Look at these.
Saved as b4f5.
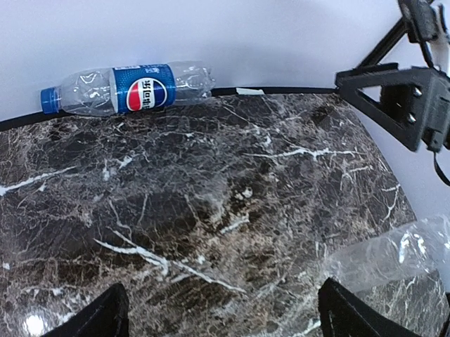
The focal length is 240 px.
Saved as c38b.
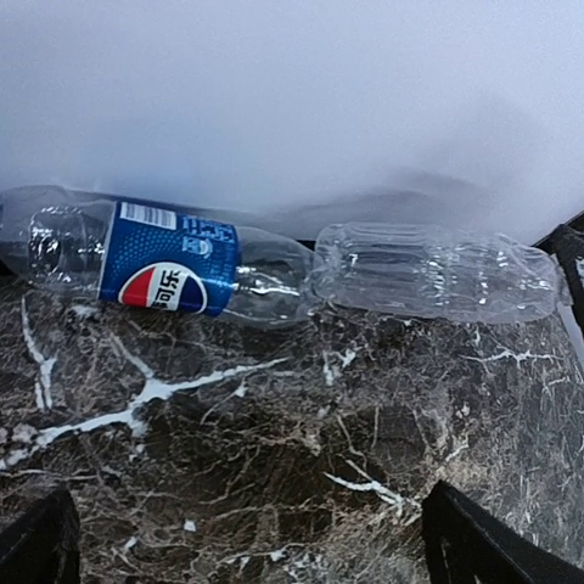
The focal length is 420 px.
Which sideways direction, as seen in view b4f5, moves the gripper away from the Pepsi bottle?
right
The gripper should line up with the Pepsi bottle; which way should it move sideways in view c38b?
left
